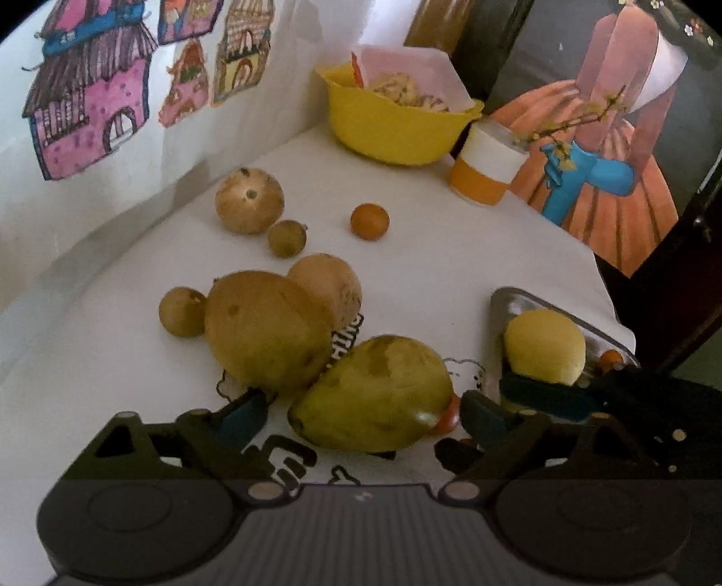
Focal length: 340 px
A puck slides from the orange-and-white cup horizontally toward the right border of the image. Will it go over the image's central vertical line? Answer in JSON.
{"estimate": "no"}
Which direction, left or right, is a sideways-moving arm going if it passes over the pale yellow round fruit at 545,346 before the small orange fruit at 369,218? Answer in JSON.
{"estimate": "left"}
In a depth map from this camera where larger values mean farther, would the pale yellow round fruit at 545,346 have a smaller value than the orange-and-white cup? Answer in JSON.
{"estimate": "yes"}
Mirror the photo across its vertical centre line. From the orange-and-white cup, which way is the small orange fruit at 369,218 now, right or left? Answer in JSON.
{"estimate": "right"}
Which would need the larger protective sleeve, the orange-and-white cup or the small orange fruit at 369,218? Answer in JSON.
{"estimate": "the orange-and-white cup"}
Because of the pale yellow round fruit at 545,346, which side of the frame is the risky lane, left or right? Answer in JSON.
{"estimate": "right"}
